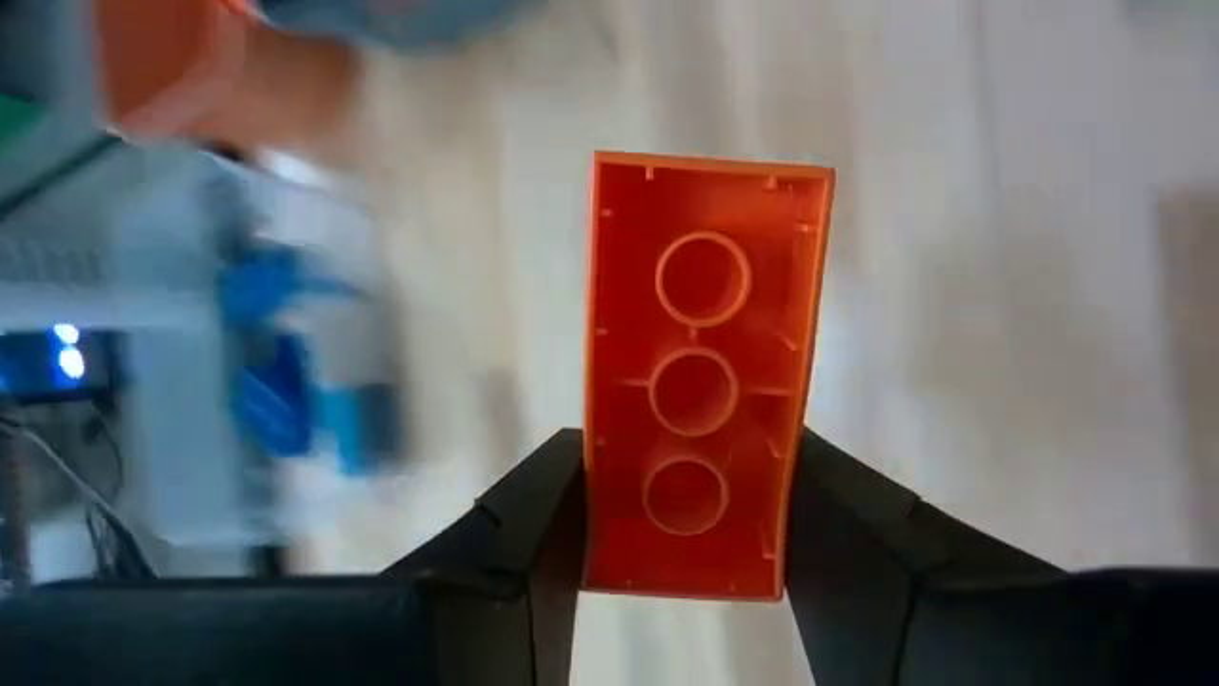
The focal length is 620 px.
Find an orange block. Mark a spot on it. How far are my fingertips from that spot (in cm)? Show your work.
Where the fingertips would meet: at (672, 456), depth ≈ 11.0 cm
Orange block: at (709, 225), depth ≈ 8.4 cm
Forward = object depth - fingertip depth = 8.4 - 11.0 = -2.6 cm
Right of the fingertips ≈ 0.3 cm
Down from the fingertips ≈ -3.6 cm
Distance = √(forward² + right² + down²) = √((-2.6)² + 0.3² + (-3.6)²) = 4.5 cm
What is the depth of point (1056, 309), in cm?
20.8
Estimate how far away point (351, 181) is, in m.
0.375
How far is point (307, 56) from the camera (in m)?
0.353
